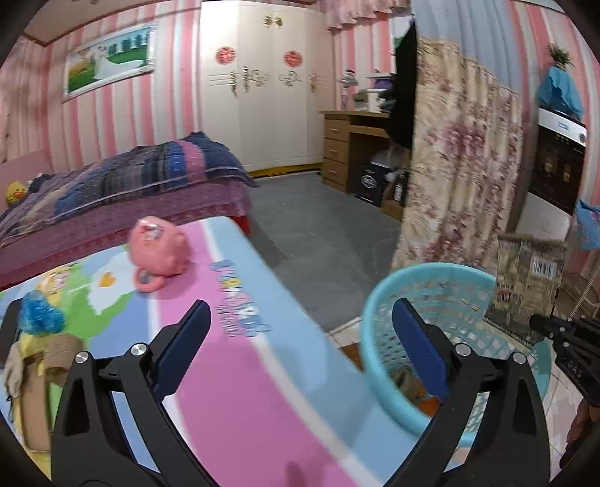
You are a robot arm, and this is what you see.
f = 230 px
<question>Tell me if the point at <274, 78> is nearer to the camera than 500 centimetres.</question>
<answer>Yes</answer>
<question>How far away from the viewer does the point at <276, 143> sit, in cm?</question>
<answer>241.5 centimetres</answer>
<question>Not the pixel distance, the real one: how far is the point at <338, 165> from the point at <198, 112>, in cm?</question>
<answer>184.9 centimetres</answer>
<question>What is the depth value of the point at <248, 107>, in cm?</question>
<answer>208.5 centimetres</answer>
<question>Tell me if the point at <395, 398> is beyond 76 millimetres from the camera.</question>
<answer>Yes</answer>
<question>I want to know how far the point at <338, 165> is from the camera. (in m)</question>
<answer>2.009 metres</answer>
